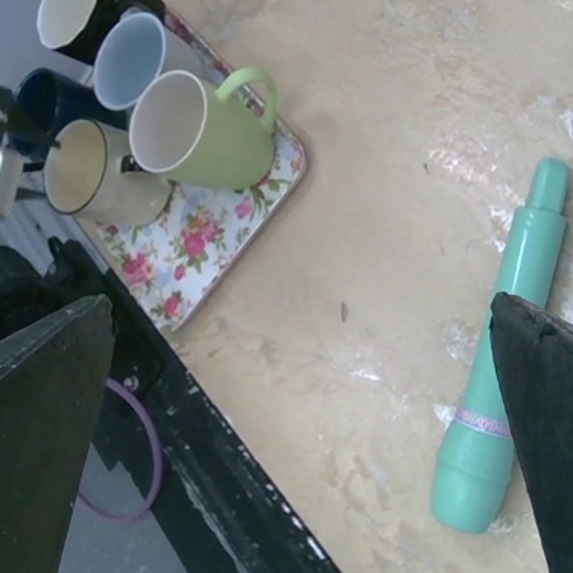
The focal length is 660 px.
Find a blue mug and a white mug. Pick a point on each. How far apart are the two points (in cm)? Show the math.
Blue mug: pixel (55, 102), depth ≈ 65.1 cm
White mug: pixel (145, 50), depth ≈ 56.5 cm
Difference across the image ≈ 11.3 cm
Depth difference = 65.1 − 56.5 = 8.6 cm
Straight-line distance = √(difference across the image² + depth difference²) = √(11.3² + 8.6²) = 14.2 cm
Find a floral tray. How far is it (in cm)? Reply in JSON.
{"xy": [170, 256], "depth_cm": 61.7}
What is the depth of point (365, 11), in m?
0.544
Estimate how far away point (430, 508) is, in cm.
40.5
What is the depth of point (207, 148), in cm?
49.2
